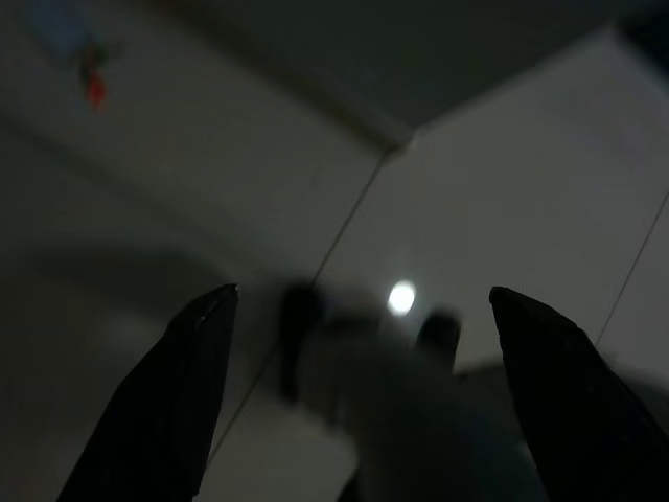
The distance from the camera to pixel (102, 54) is 57 centimetres.
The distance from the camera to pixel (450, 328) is 69 centimetres.
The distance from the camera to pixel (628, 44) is 85 centimetres.
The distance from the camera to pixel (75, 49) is 56 centimetres.
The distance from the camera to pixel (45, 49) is 55 centimetres.
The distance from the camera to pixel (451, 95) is 43 centimetres.
